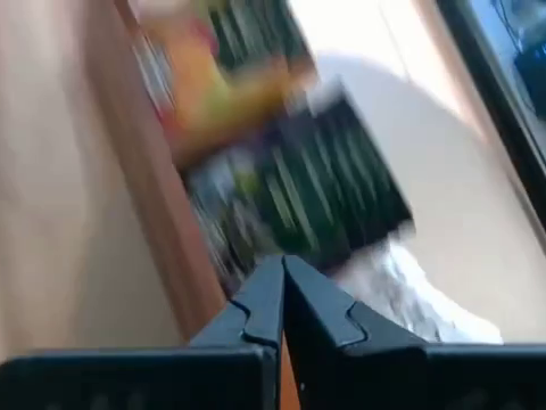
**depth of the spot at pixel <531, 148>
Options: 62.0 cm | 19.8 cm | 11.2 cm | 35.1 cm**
35.1 cm

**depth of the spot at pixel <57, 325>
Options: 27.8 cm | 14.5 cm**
14.5 cm

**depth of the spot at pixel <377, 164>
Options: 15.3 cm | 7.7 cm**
15.3 cm

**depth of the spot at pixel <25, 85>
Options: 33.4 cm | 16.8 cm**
16.8 cm

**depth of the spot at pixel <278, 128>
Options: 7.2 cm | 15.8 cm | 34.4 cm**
15.8 cm

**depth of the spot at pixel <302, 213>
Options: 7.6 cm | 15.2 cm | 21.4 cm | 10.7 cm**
15.2 cm

